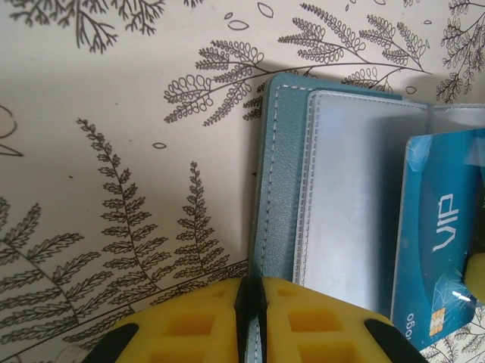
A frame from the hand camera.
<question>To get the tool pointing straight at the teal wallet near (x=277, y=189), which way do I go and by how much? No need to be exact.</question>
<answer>1 centimeter to the right and 3 centimeters up</answer>
